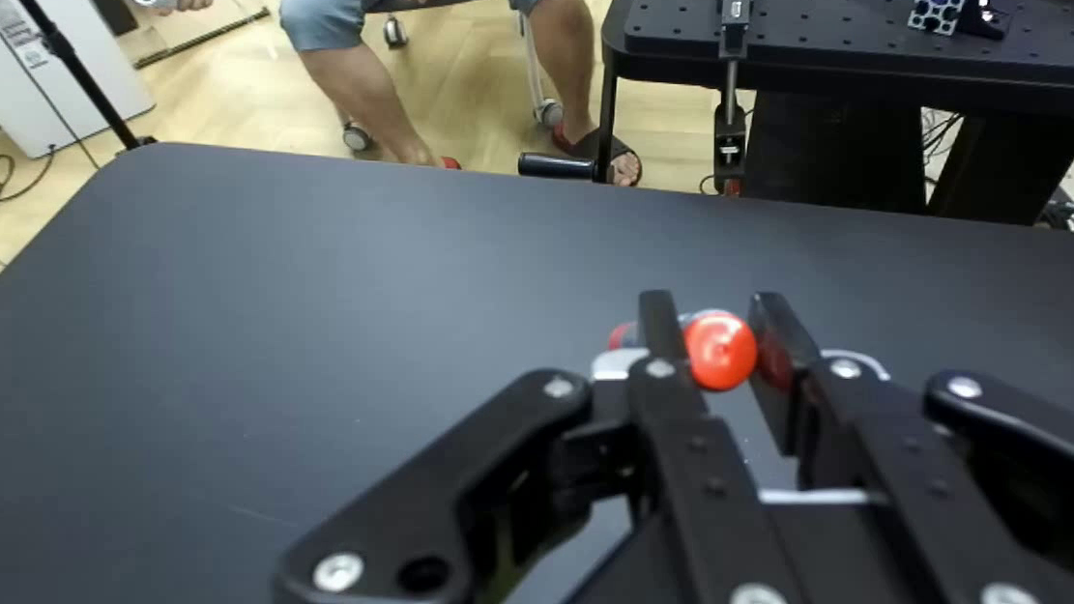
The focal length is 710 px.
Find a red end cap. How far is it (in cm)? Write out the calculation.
Location: (719, 334)
Endpoints: (713, 311), (731, 388)
Apparent span = √((731 − 713)² + (388 − 311)²) = 79 px
Physical span ≈ 1.7 cm
Distance = focal length × physical span ÷ apparent span = 710 × 1.7 ÷ 79 = 15.3 cm
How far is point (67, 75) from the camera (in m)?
1.808
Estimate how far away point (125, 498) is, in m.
0.422
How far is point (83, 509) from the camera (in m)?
0.420
